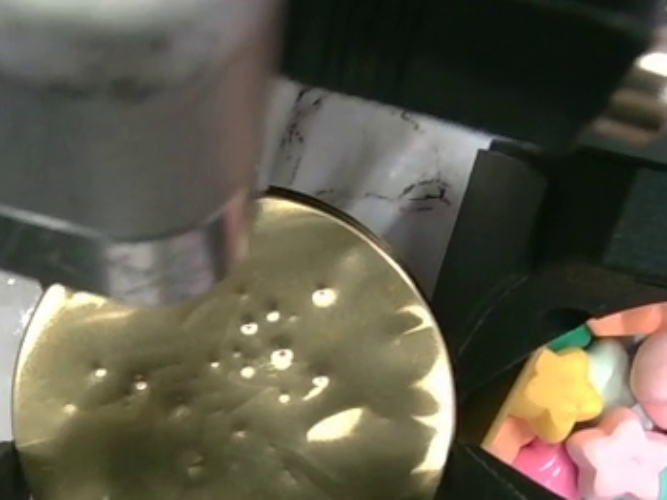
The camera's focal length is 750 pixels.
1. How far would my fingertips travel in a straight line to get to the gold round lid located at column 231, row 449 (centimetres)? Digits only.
1.3
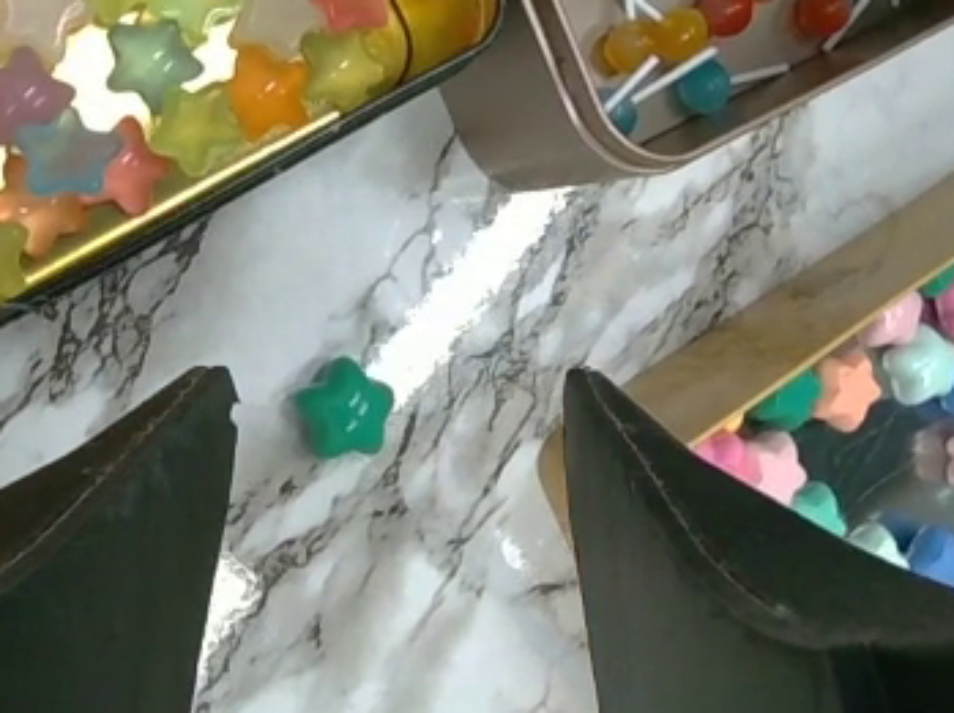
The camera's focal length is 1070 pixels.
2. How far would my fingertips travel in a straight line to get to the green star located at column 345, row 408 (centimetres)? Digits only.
10.2
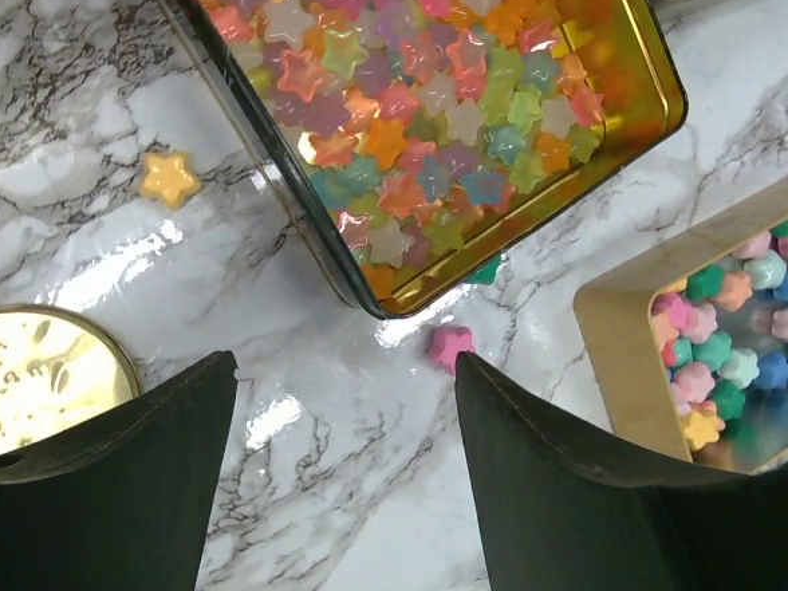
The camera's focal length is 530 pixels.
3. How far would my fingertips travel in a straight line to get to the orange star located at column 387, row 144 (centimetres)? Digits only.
12.3
